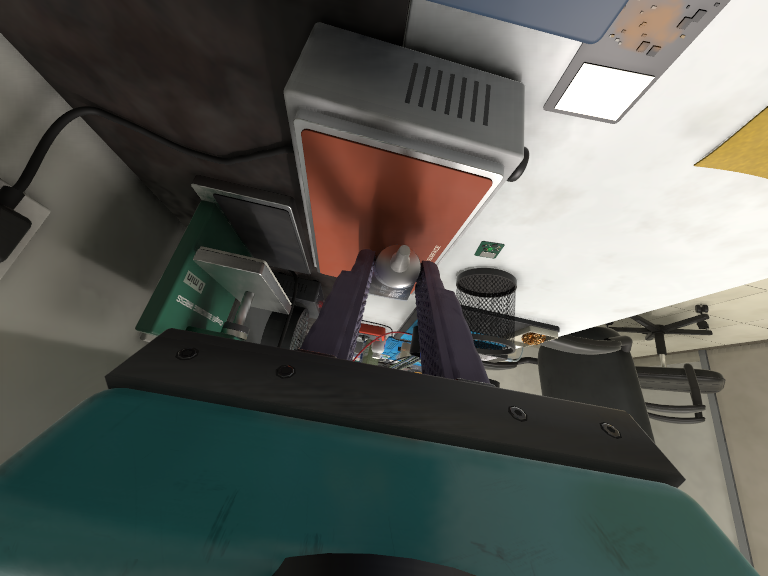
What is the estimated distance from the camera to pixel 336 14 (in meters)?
0.16

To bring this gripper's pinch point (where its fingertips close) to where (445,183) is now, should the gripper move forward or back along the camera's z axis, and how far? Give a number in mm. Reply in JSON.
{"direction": "back", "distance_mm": 47}

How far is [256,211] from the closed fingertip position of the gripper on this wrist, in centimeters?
21.2

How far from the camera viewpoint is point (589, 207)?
252 mm

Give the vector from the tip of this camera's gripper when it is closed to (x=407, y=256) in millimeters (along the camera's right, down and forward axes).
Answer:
(5, -5, -45)

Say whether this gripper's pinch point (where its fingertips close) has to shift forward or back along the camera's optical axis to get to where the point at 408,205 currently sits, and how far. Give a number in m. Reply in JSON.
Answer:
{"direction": "back", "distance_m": 0.023}

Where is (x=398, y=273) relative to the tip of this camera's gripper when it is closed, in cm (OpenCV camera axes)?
(0.1, 0.3, -2.3)

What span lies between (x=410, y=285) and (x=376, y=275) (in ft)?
0.08

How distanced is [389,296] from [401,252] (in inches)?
4.96

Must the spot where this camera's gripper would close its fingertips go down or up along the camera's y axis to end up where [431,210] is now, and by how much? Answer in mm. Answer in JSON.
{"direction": "up", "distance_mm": 37}

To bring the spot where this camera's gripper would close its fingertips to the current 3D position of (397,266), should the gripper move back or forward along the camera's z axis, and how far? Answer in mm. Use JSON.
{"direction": "back", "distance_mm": 31}

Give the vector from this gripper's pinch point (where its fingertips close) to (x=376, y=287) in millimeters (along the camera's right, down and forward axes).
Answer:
(-15, 12, 32)

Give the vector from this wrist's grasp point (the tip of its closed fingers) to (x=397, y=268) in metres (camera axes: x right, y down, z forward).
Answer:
(0.000, 0.000, -0.030)

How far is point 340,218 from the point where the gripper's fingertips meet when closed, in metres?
0.06

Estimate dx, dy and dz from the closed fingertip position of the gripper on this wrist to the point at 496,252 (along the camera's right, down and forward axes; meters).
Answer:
(0.125, -0.030, 0.136)

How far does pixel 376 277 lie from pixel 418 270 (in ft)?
0.10

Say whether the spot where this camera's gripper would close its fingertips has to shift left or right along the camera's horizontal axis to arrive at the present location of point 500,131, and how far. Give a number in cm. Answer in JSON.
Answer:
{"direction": "right", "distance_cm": 5.2}

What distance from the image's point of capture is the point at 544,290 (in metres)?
0.41

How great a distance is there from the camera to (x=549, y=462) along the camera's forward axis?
0.06m

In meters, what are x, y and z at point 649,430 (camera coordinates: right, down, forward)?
(0.825, 0.443, 0.900)
